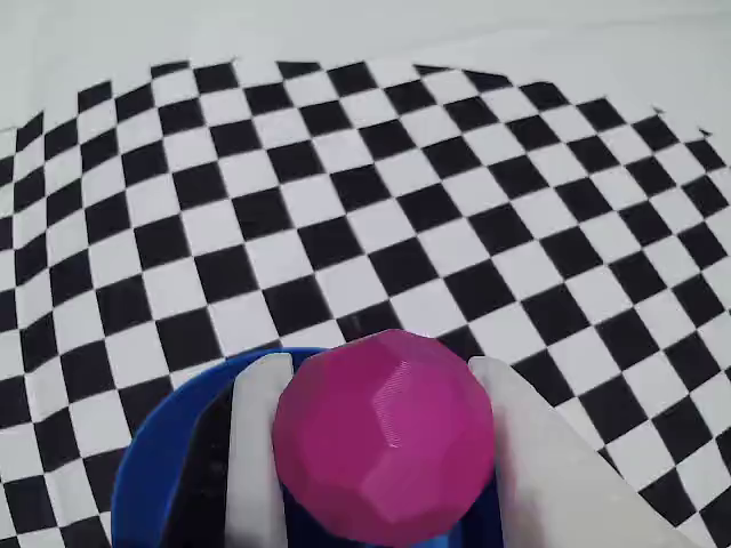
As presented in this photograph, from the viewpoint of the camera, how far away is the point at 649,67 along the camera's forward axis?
11.83 inches

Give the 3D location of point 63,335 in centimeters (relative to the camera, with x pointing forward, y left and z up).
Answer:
(19.3, 12.6, -2.4)

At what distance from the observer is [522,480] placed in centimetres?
8.0

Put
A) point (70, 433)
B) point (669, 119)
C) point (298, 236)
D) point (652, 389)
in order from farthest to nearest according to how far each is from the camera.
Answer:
point (669, 119), point (298, 236), point (652, 389), point (70, 433)

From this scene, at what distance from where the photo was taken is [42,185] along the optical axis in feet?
0.759

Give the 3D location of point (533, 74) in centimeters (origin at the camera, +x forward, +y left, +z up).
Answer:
(28.7, -6.0, 9.4)

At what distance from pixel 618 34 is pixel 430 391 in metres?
0.300

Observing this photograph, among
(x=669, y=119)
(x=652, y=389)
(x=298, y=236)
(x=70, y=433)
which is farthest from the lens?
(x=669, y=119)

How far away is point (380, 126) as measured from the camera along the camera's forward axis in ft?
0.854

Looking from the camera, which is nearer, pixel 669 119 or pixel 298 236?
pixel 298 236

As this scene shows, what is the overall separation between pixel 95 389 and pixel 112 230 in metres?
0.066

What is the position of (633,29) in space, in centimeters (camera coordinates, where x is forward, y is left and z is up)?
(32.1, -13.1, 14.1)

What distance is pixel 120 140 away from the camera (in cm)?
24.1

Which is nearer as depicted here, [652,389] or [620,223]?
[652,389]

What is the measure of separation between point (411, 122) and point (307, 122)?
1.74 inches

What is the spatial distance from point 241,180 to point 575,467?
191 millimetres

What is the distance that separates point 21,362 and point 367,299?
0.136m

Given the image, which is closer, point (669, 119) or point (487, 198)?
point (487, 198)

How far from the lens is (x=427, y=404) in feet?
0.266

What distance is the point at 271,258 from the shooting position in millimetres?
220

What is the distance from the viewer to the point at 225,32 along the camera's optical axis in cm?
29.0

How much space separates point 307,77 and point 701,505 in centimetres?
24.4

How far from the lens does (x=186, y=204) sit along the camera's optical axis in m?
0.226
